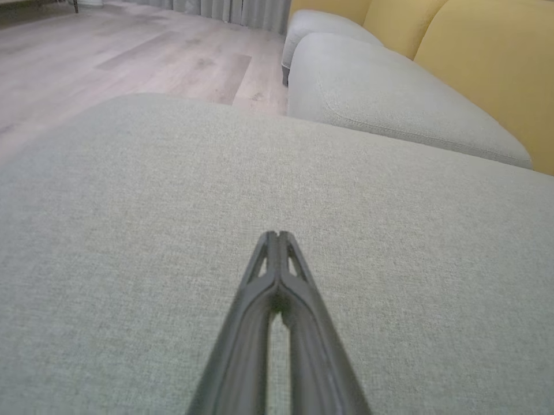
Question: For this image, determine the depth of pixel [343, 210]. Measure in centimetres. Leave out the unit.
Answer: 26.2

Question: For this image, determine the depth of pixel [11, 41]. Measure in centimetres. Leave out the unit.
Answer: 150.0

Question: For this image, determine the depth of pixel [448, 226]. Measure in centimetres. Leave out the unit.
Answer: 27.3

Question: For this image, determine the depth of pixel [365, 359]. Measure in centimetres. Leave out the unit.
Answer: 16.8

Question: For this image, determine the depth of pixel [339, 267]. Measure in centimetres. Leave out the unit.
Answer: 21.3

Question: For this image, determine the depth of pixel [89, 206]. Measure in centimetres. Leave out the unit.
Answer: 21.9

